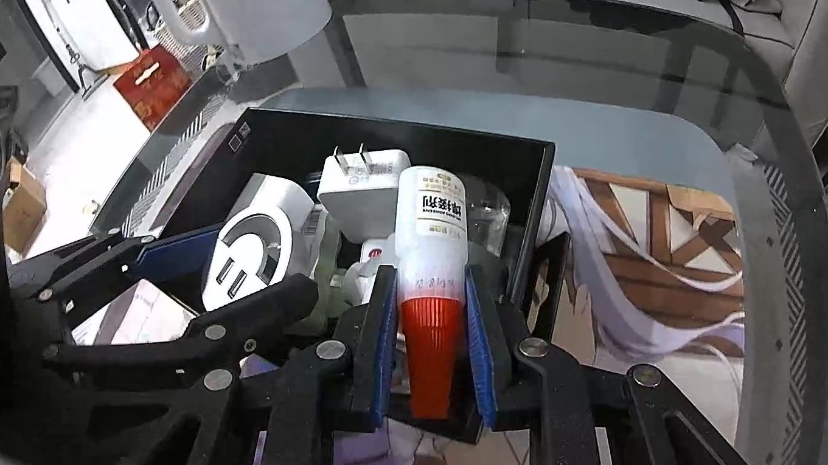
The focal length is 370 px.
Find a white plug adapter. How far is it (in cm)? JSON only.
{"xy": [361, 185], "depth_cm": 17.2}
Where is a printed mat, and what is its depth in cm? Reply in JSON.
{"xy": [655, 253], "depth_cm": 18.2}
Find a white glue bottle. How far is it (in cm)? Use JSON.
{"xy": [429, 228], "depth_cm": 12.1}
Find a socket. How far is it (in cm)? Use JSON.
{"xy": [247, 259], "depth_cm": 14.5}
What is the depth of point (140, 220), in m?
0.274
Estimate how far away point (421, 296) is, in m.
0.111
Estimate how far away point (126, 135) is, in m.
1.288
